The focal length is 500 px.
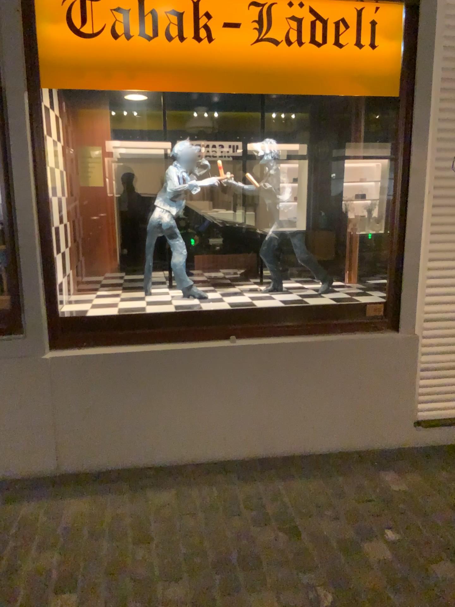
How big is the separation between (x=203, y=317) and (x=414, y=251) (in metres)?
1.18

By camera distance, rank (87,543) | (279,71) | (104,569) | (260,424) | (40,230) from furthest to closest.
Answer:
1. (260,424)
2. (279,71)
3. (40,230)
4. (87,543)
5. (104,569)

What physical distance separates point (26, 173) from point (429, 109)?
200 cm

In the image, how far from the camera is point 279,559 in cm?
201

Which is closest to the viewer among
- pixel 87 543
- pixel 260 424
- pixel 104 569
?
pixel 104 569

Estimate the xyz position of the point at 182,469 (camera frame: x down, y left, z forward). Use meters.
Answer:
(0.89, 0.23, 2.61)

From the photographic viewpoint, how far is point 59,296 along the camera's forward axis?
260 cm

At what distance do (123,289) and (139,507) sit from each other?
1.27 metres

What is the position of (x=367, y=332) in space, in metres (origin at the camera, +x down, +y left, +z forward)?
(0.19, -0.76, 2.74)

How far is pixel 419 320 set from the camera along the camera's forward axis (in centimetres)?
278

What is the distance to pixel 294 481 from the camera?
254 centimetres

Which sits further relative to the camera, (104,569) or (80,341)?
(80,341)

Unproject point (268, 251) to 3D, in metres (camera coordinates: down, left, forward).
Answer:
(-0.27, -0.25, 3.05)

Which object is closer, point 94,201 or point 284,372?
point 94,201

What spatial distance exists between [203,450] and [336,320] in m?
1.02

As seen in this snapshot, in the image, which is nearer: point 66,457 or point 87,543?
point 87,543

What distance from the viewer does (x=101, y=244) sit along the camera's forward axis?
2.52m

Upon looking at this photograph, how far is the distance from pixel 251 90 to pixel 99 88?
0.73 metres

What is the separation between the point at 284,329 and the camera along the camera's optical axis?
9.01ft

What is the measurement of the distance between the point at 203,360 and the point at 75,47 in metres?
1.60

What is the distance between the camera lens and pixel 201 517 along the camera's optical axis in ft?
7.38

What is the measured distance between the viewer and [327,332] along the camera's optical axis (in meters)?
2.74

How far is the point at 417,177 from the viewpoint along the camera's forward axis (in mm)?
2641
